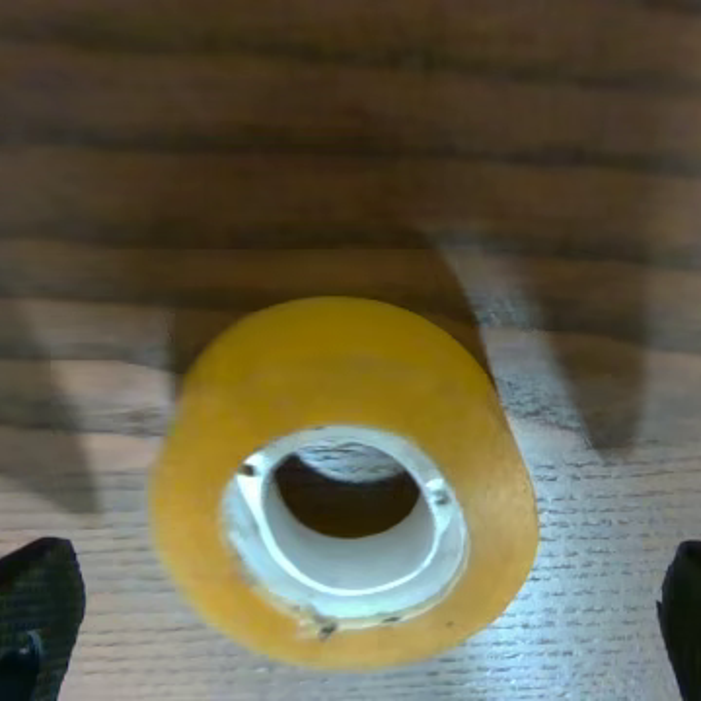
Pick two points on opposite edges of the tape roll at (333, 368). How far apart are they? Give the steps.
Real size ≈ 5.0 cm
Opposite edges: (152, 511), (518, 456)
Size in the image = sqrt((518 - 152)^2 + (511 - 456)^2) = 370 px
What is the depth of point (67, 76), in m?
0.076
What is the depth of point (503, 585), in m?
0.092
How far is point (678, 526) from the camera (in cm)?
11.4
